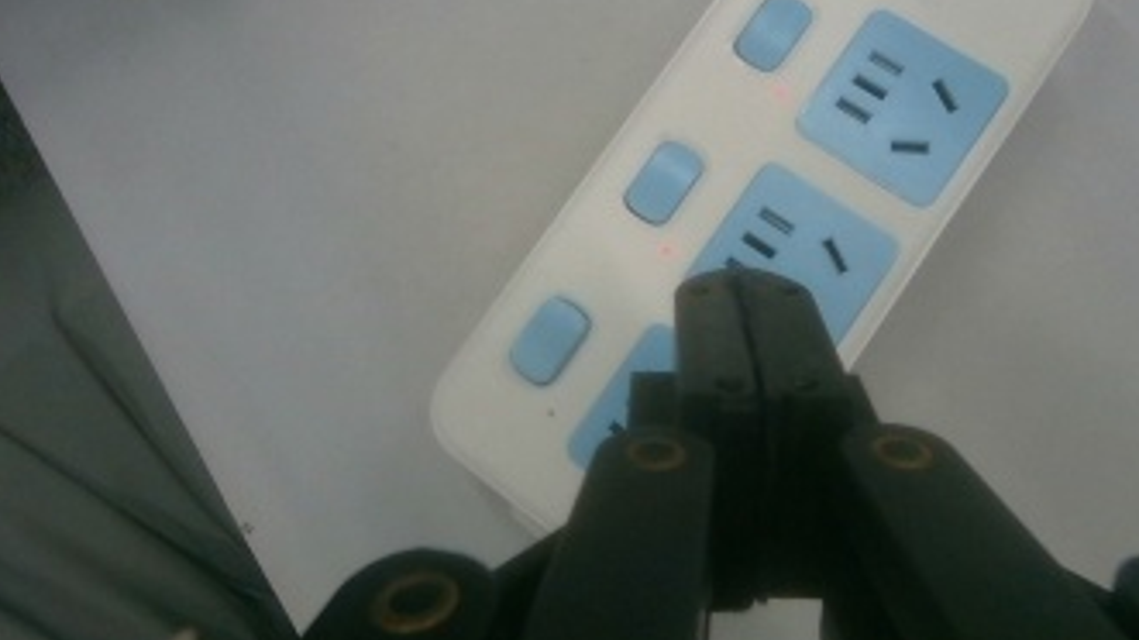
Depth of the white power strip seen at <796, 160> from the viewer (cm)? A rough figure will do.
16
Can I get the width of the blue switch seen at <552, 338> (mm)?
12
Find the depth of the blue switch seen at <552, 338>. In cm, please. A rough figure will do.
16
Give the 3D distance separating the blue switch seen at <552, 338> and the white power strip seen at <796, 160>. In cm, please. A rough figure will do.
6
